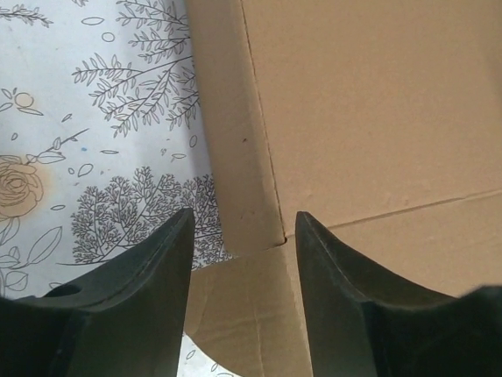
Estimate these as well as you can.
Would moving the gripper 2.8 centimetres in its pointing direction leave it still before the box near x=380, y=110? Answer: yes
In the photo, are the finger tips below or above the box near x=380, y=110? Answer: below
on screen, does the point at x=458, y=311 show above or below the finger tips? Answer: below
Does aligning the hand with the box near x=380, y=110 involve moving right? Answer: yes
